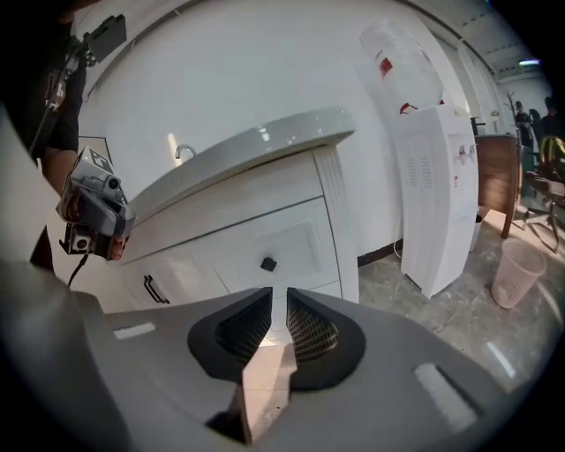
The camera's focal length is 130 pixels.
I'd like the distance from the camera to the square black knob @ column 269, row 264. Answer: Depth: 29cm.
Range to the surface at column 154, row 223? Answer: It's about 27cm away.
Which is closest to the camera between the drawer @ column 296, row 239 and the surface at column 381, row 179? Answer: It's the drawer @ column 296, row 239.
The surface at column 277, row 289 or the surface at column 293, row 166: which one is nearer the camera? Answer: The closer one is the surface at column 293, row 166.
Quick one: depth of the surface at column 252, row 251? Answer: Around 30cm.
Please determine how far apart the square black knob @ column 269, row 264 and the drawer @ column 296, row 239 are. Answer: Somewhere around 8cm.
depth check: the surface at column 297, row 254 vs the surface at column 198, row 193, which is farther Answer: The surface at column 297, row 254 lies farther out.
